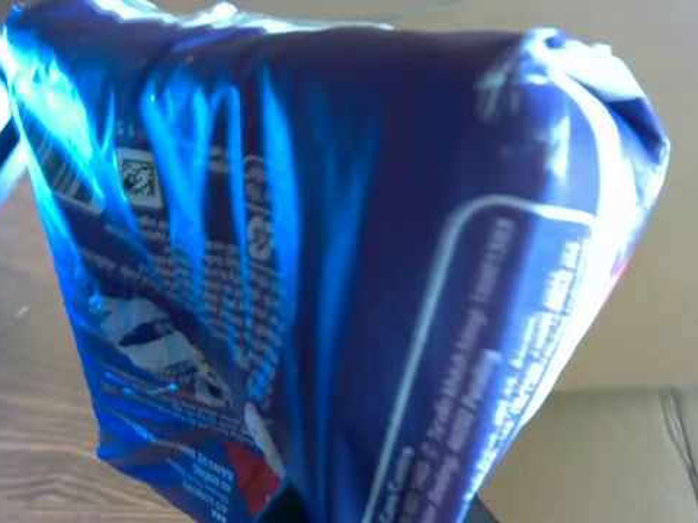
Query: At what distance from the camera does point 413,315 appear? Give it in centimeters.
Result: 6.5 centimeters
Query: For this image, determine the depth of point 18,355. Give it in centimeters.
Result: 21.7 centimeters
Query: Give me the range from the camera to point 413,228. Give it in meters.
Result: 0.063 meters
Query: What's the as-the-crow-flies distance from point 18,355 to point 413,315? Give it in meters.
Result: 0.221 meters
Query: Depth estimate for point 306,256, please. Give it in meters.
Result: 0.075 meters
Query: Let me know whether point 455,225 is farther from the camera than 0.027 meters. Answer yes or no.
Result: yes
